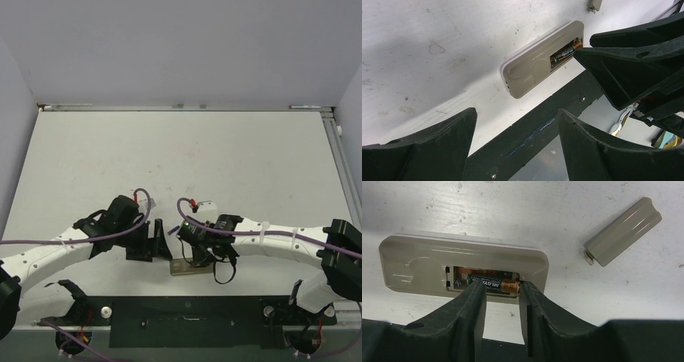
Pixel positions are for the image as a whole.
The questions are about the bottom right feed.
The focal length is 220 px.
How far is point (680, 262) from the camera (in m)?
0.18
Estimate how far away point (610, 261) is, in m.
0.17
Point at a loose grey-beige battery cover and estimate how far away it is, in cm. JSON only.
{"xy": [622, 231], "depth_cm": 16.2}
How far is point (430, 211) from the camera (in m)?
0.17
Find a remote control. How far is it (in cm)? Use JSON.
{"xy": [415, 265], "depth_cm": 16.5}
